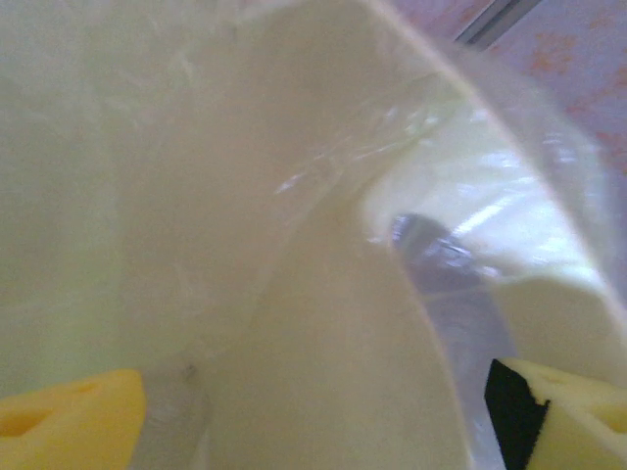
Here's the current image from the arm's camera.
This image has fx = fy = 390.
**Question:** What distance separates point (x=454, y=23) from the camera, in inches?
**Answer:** From the viewpoint of this photo, point (x=454, y=23) is 17.5 inches away.

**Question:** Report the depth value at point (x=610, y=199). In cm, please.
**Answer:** From the viewpoint of this photo, point (x=610, y=199) is 48.6 centimeters away.

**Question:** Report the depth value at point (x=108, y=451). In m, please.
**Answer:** In this image, the depth of point (x=108, y=451) is roughly 0.080 meters.

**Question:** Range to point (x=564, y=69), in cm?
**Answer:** Point (x=564, y=69) lies at roughly 46.0 centimeters from the camera.

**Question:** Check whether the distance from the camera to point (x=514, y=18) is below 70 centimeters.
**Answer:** yes

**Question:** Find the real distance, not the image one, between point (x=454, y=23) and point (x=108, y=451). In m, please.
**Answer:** The real-world distance between point (x=454, y=23) and point (x=108, y=451) is approximately 0.512 meters.

